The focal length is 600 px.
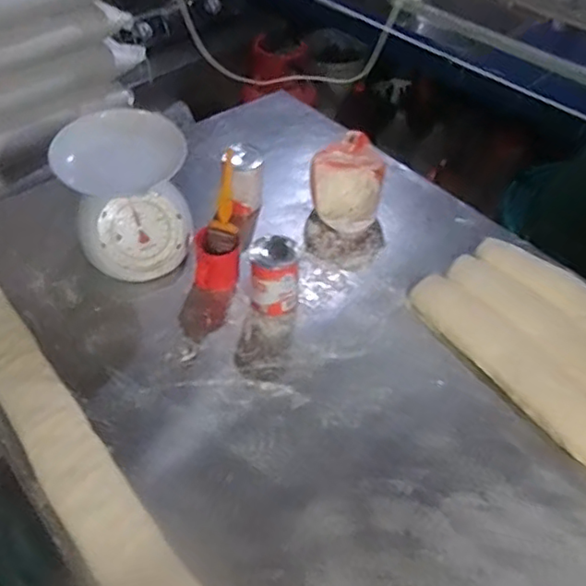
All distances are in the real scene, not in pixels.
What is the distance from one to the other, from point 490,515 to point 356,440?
0.601ft

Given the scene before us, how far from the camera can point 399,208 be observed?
111.9 centimetres

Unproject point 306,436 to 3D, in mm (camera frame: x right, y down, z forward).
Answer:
(18, 190, 794)

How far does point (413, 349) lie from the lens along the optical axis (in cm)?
89.6

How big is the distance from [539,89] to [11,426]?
1.496 metres

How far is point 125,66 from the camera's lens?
1.575m

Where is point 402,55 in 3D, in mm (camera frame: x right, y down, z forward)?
(430, -929, 2382)

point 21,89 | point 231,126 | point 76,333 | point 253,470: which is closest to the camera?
point 253,470

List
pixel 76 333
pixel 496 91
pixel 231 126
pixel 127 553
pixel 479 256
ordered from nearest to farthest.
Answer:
pixel 127 553 < pixel 76 333 < pixel 479 256 < pixel 231 126 < pixel 496 91

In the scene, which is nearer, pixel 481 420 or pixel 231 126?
pixel 481 420

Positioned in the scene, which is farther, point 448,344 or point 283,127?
point 283,127

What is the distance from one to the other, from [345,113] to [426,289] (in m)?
1.713

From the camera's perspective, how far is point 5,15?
51.78 inches

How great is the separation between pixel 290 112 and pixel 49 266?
0.618 m

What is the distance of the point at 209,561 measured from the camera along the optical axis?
688 mm

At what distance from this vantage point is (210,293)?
95.2 centimetres

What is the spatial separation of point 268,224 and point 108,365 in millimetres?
385

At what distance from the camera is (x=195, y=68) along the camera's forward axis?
1.989 metres

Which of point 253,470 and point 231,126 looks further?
point 231,126

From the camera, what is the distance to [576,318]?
0.875 m

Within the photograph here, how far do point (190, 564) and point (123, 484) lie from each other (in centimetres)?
12.5

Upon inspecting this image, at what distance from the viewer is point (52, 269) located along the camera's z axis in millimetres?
966

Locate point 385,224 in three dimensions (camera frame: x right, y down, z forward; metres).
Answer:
(0.165, -0.122, 1.080)
